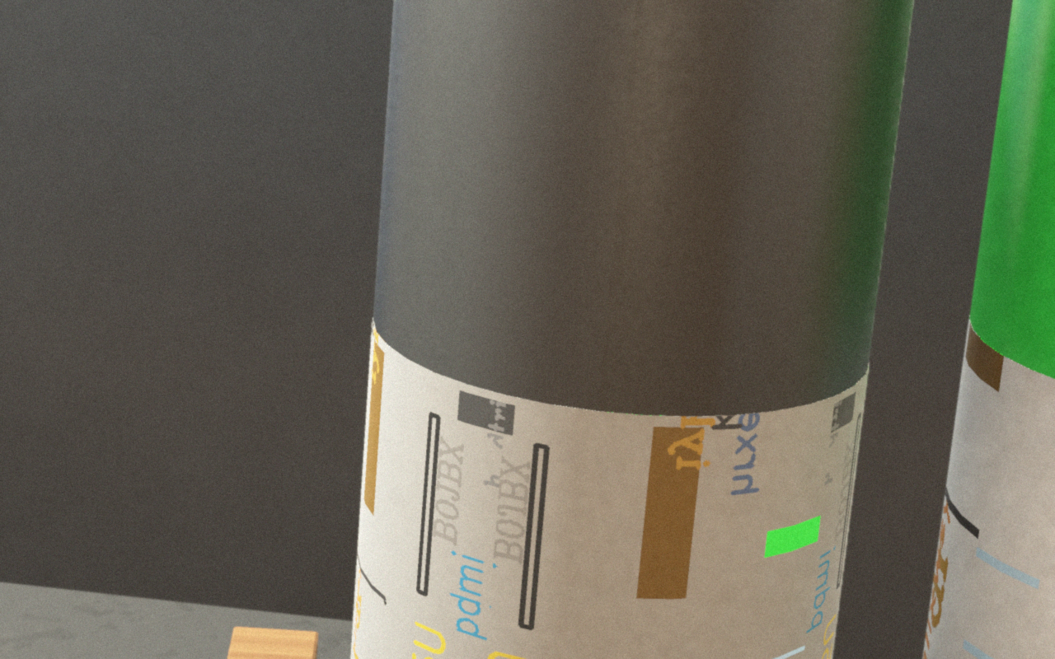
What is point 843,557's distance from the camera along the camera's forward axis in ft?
1.479

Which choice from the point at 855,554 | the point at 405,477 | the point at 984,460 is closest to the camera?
the point at 405,477

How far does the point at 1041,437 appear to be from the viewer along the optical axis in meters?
0.449

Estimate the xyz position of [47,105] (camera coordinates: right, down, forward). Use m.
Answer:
(-0.182, -0.085, 0.961)

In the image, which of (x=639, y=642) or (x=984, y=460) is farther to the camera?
(x=984, y=460)

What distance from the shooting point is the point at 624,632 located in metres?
0.419

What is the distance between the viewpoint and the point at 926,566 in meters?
0.981

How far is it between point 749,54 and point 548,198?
0.039 m

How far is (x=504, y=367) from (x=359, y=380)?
573mm

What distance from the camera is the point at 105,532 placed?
3.310 feet

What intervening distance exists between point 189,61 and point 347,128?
6.4 cm

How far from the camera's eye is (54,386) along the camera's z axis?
3.258 ft

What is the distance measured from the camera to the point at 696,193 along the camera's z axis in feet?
1.307

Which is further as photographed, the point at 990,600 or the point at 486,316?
the point at 990,600

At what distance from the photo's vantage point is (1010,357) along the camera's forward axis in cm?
45.4

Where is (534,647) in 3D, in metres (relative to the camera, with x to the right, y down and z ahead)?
(0.001, 0.053, 0.422)

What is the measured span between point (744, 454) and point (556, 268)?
45mm

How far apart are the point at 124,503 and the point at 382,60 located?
0.209 m

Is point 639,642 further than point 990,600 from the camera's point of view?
No

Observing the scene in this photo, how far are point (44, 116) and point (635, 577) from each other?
59.4cm

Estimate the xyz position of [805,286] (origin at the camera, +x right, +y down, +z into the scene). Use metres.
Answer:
(0.045, -0.007, 0.412)

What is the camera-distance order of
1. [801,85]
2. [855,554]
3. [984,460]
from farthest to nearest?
[855,554]
[984,460]
[801,85]

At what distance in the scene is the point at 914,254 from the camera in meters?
0.947
